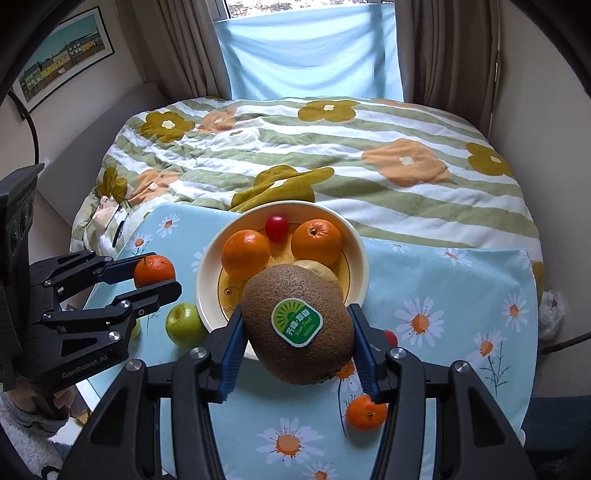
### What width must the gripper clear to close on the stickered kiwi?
About 46 mm.

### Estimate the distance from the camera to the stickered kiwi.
Somewhere near 89 mm.

